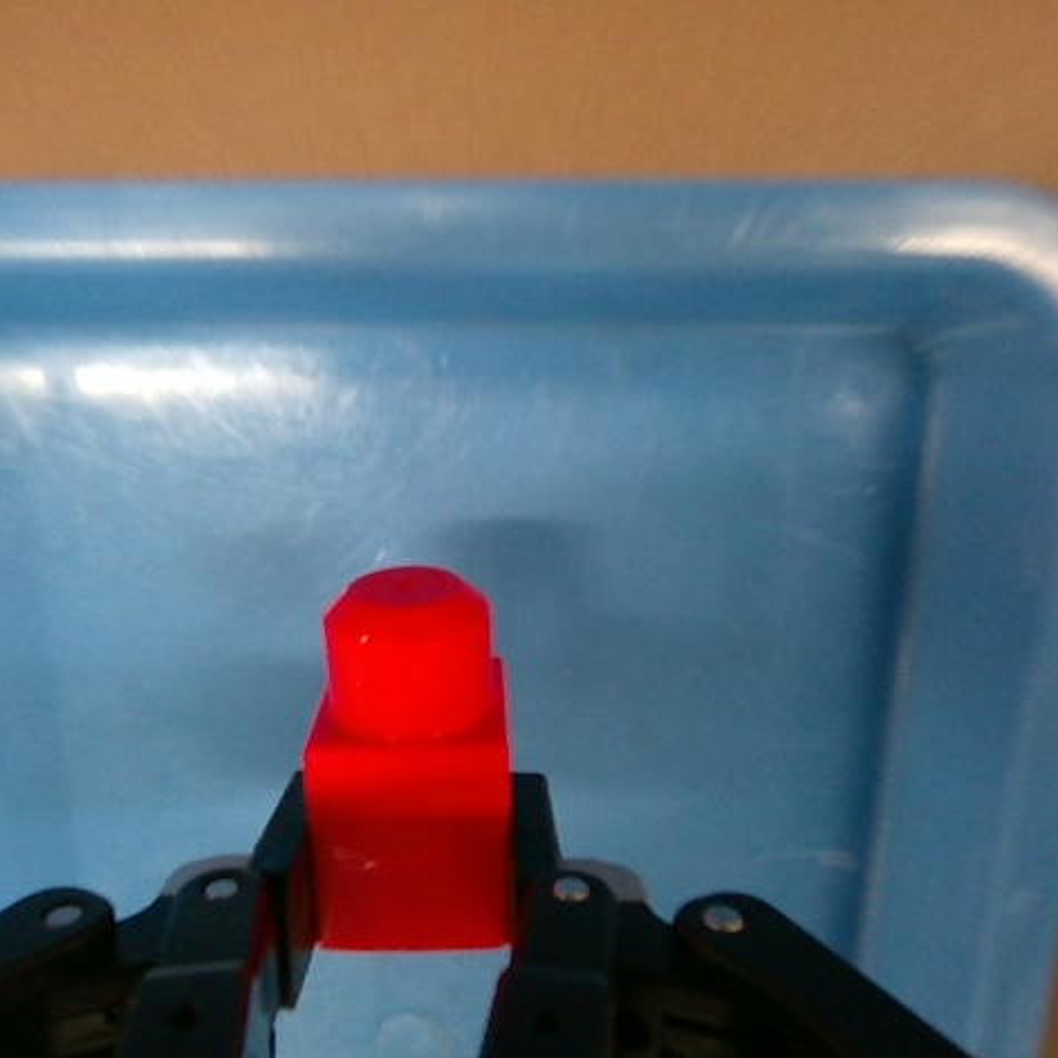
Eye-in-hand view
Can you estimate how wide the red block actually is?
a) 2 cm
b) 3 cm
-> b
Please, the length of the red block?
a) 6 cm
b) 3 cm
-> a
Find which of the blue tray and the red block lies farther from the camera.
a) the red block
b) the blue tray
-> b
